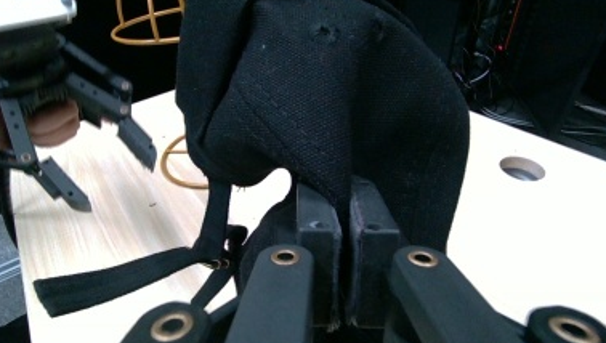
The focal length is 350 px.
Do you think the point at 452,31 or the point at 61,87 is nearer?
the point at 61,87

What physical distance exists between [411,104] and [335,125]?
2.8cm

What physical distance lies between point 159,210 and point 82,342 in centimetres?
15.6

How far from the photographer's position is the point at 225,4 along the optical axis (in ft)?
0.32

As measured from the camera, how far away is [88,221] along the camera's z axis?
398mm

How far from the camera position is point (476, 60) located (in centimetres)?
170.3

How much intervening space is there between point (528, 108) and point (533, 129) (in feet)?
0.33

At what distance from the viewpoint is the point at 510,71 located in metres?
1.73

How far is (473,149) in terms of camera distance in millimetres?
446

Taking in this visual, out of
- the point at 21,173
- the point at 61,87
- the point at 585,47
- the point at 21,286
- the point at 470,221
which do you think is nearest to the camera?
the point at 61,87

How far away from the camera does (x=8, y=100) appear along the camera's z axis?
0.767 ft

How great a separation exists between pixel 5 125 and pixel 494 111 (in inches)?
78.31

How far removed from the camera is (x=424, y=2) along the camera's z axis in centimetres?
139.4

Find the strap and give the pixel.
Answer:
[119,274]

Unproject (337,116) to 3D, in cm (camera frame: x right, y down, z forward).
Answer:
(0.9, -1.4, 9.1)

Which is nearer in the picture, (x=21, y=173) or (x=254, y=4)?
(x=254, y=4)

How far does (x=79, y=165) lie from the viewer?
0.49 m

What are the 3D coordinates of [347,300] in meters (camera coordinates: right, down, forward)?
(0.011, 0.032, 0.086)
